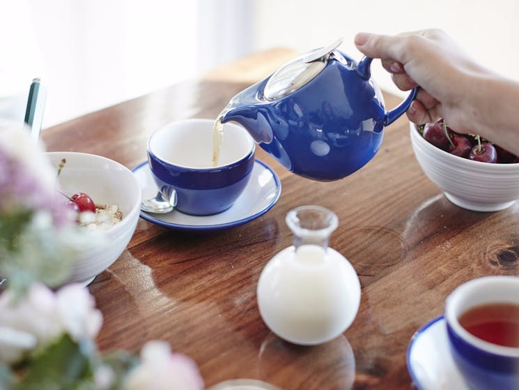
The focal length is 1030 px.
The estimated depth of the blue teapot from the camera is 36.8 inches.
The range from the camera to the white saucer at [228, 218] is 40.7 inches.
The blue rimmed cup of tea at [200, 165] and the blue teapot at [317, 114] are 8.4 inches apart.
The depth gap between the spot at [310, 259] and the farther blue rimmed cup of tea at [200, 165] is 10.0 inches.
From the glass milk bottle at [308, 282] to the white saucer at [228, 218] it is 8.4 inches.
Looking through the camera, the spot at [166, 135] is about 42.1 inches away.
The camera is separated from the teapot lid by 37.1 inches.
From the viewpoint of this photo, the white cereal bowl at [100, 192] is 39.0 inches away.
